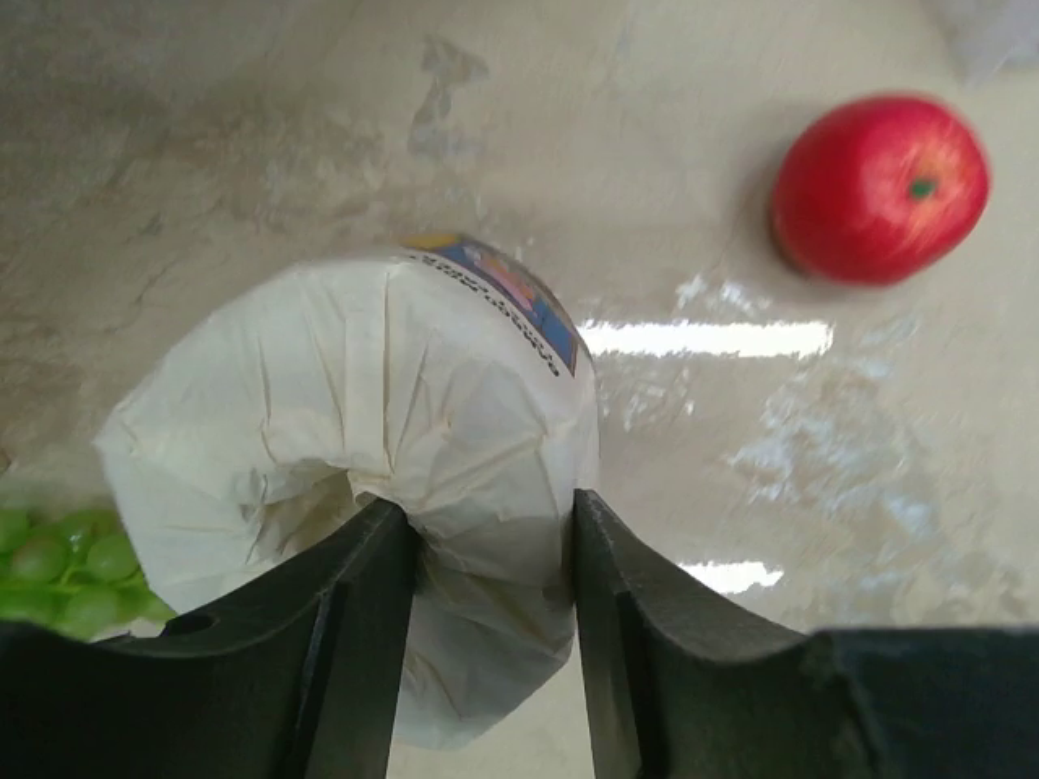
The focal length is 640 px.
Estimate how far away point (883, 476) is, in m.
0.302
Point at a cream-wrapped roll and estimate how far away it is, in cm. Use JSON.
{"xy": [419, 374], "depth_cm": 12.2}
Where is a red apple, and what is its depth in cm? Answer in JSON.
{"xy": [882, 185], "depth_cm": 23.0}
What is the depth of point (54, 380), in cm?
28.1
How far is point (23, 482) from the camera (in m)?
0.280
